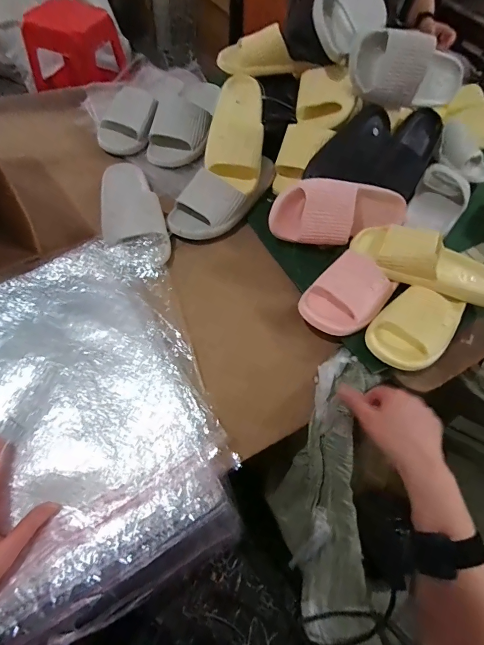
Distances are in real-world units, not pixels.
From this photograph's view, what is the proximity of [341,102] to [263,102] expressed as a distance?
0.508 feet

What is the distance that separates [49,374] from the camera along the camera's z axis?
47.1 cm

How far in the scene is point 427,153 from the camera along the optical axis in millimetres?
731

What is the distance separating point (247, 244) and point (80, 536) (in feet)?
1.647

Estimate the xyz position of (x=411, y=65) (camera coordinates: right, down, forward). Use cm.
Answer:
(30.9, -46.7, 62.4)

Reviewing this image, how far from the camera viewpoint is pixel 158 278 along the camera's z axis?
0.564 m

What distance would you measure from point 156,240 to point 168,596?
0.513 meters

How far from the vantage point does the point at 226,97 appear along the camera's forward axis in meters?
0.681

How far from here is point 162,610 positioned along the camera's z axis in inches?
16.78

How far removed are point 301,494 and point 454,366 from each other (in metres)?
0.314

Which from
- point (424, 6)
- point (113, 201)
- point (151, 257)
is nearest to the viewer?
point (151, 257)

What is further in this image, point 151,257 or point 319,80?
point 319,80

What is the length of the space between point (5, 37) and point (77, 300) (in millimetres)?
2241

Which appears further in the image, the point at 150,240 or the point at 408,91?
the point at 408,91

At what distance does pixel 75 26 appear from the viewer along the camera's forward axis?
5.287ft

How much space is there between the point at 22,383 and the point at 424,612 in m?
0.527

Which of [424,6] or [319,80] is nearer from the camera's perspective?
[319,80]

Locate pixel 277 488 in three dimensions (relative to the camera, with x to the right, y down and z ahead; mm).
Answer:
(59, 272, 561)

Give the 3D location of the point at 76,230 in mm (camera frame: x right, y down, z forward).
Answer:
(-312, -174, 646)

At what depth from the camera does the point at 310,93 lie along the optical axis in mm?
673

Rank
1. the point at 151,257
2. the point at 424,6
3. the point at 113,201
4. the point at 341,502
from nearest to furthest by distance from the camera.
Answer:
1. the point at 341,502
2. the point at 151,257
3. the point at 113,201
4. the point at 424,6

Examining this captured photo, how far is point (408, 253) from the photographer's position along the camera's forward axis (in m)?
0.573

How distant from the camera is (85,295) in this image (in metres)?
0.539
